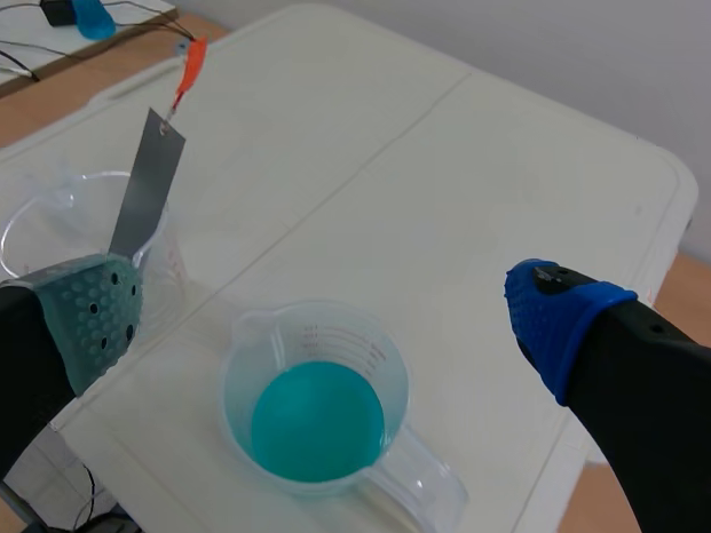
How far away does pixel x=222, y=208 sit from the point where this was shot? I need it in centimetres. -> 40.2 centimetres
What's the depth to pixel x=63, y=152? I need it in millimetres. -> 423 millimetres
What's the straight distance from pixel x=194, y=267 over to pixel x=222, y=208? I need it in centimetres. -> 6.5 centimetres
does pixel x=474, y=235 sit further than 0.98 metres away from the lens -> No
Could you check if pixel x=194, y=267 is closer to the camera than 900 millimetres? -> Yes
